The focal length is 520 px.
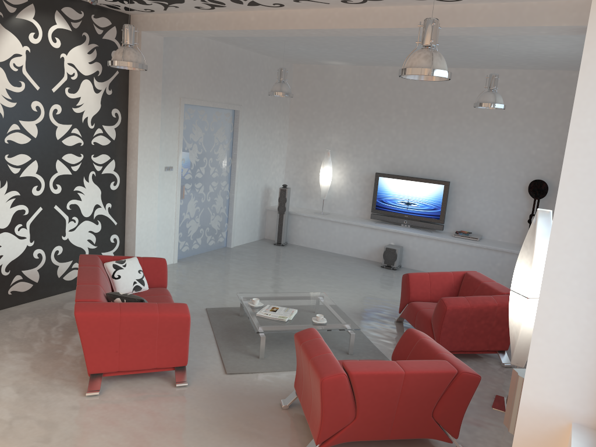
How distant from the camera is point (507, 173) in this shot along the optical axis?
28.5ft

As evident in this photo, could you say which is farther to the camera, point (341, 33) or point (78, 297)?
point (341, 33)

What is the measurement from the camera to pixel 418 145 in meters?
9.36

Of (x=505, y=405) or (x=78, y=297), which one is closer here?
(x=78, y=297)

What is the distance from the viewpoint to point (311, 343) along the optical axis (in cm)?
390

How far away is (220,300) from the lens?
6.67 metres

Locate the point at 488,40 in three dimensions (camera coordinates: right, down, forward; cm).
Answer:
(231, -222, 626)

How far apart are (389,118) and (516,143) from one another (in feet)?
7.39

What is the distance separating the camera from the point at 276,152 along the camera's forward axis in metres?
10.3

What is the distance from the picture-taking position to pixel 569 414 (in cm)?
209

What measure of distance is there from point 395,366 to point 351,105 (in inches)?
281

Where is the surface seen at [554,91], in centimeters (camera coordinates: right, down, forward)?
(409, -211, 821)

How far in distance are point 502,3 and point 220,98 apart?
16.5ft

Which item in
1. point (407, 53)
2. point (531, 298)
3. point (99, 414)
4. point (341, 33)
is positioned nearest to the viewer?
point (99, 414)

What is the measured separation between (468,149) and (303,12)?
15.2ft

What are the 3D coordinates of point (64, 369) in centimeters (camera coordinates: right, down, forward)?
(-207, 129, 456)

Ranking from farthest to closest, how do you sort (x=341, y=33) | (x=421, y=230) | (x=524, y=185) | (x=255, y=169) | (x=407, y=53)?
1. (x=255, y=169)
2. (x=421, y=230)
3. (x=524, y=185)
4. (x=407, y=53)
5. (x=341, y=33)

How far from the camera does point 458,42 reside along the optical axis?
6575 mm

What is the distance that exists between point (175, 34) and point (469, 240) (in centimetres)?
564

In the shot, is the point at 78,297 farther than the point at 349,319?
No

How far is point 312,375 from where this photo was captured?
360 cm

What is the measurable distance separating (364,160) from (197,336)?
5.54 m

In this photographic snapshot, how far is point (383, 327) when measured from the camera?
6.20 metres
